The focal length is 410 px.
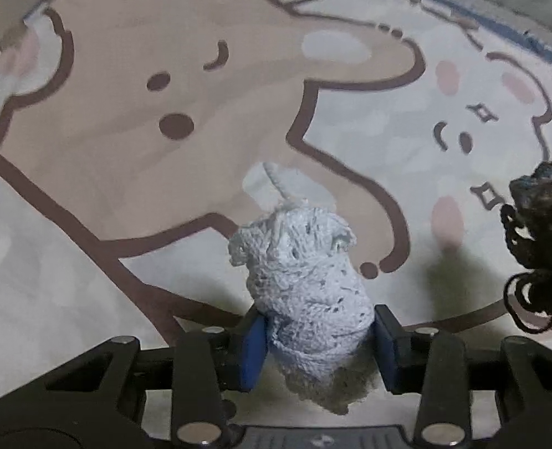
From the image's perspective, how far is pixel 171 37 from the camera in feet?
1.05

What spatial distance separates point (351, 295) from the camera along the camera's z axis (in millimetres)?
132

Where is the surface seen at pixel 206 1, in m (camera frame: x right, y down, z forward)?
(-0.071, -0.210, 0.347)

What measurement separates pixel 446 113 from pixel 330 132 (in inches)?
4.85

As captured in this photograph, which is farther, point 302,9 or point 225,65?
point 302,9

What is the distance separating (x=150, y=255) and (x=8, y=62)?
19.0cm

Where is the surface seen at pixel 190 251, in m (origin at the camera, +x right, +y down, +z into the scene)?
(-0.051, 0.016, 0.240)

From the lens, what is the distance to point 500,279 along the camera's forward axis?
0.28 m

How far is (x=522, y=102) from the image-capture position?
1.261 ft

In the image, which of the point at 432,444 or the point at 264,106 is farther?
the point at 264,106

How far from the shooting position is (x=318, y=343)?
127 millimetres

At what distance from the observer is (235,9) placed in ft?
1.16

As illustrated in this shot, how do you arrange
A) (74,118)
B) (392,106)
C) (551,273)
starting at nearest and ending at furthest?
1. (551,273)
2. (74,118)
3. (392,106)

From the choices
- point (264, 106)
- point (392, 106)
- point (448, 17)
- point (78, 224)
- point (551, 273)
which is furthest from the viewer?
point (448, 17)

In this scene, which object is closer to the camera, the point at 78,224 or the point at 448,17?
the point at 78,224

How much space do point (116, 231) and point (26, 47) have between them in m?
0.17

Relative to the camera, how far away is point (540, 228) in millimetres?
177

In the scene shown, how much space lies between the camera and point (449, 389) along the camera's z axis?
0.239 ft

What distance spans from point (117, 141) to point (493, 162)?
30.9cm

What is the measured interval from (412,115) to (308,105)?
0.304ft

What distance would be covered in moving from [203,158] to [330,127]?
0.339 ft

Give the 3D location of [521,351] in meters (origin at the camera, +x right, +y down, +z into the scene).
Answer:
(0.058, 0.031, 0.082)

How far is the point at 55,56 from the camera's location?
0.27 metres
